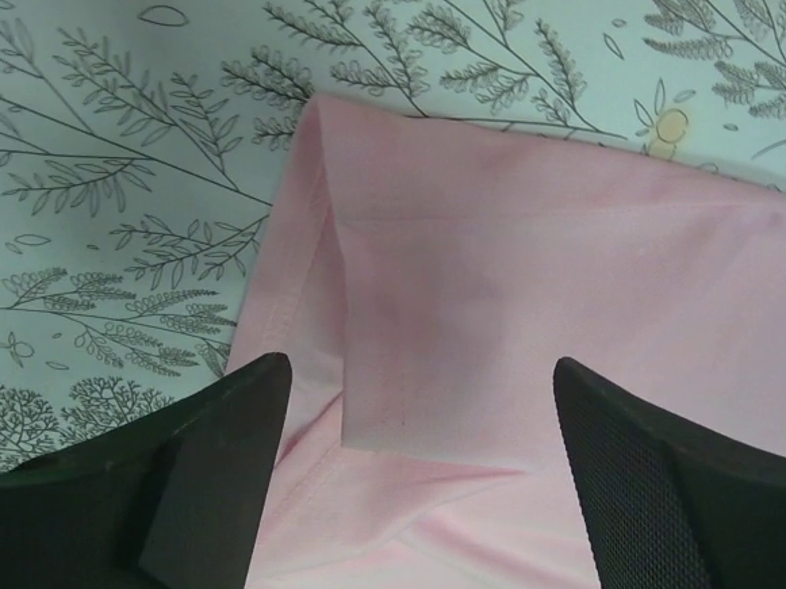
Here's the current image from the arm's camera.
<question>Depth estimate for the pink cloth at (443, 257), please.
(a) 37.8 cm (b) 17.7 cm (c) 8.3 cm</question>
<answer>b</answer>
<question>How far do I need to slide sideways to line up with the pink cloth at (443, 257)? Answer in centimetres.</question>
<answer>right 0.8 cm</answer>
